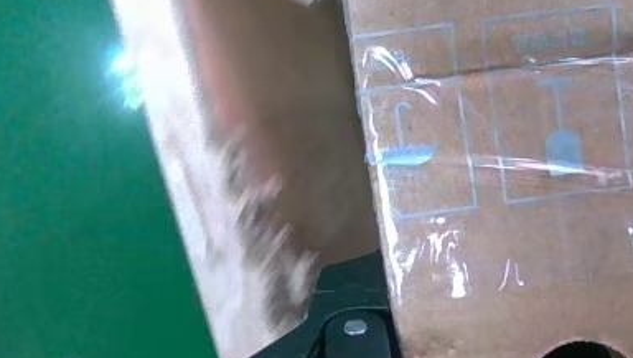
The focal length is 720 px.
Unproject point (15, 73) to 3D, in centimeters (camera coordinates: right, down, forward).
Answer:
(-23.3, -8.2, 63.1)

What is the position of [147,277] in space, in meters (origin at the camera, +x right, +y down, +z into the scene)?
(-0.130, 0.079, 0.598)

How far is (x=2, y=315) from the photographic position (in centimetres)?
65.8

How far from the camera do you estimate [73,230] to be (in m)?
0.63

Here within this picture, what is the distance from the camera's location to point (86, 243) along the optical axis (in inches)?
24.44

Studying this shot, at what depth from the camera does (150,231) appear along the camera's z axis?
594 mm

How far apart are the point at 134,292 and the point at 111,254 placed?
3.6 centimetres

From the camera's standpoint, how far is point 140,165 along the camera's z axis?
59.4cm

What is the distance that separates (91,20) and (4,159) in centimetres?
14.0

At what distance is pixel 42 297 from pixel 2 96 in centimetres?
16.6

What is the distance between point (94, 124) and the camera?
608mm

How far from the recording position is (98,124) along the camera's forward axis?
607 millimetres

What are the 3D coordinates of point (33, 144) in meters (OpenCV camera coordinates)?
(-0.221, -0.026, 0.631)

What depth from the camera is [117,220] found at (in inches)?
23.84

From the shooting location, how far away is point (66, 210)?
0.63m
